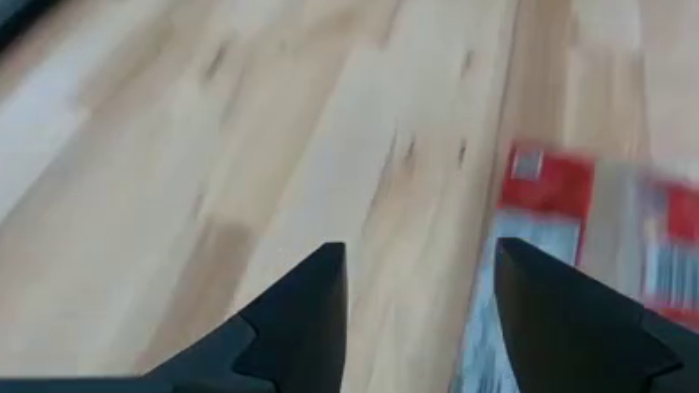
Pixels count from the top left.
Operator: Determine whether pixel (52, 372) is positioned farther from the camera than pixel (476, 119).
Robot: no
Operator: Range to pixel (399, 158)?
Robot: 11.8in
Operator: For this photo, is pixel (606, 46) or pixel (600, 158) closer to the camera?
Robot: pixel (600, 158)
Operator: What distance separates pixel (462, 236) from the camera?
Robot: 10.4in
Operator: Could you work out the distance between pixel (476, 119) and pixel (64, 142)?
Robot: 9.1in
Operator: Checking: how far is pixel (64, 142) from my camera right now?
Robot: 12.7in
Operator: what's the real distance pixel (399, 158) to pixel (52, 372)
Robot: 7.2in
